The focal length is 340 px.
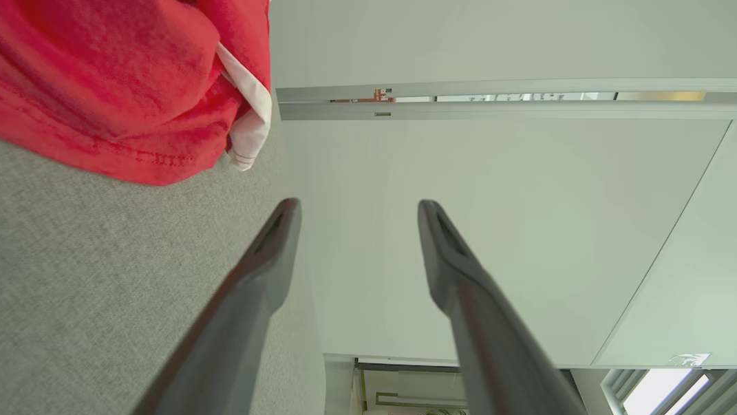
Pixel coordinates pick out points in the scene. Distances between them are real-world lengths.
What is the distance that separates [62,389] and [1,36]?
13.9 cm

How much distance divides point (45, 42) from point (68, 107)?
0.024 meters

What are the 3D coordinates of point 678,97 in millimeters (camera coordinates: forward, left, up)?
(669, -621, 220)

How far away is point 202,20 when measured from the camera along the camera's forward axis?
0.450 feet

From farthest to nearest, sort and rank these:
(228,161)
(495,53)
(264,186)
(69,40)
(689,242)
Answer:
(689,242)
(495,53)
(264,186)
(228,161)
(69,40)

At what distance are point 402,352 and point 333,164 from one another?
2.542 ft

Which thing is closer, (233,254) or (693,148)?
(233,254)

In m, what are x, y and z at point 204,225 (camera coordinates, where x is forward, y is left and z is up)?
(0.224, 0.112, -0.012)

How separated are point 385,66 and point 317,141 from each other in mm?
230

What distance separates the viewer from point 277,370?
0.371 metres

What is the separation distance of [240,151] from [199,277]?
9.0 cm

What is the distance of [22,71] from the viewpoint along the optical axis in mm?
97

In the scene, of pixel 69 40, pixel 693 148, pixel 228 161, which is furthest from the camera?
pixel 693 148

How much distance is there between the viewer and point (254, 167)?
0.300 meters

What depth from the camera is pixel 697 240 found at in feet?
2.814

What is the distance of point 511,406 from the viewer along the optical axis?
0.060m

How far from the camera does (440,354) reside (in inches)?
47.89

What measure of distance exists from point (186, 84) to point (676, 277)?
123.0 centimetres

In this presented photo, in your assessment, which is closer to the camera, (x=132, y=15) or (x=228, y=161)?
(x=132, y=15)

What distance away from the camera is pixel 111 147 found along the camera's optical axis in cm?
14.3

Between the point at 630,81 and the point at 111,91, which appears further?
the point at 630,81

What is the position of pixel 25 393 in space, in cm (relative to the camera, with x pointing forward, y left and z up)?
(11.7, 13.2, -7.2)

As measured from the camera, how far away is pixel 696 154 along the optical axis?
73.0 centimetres
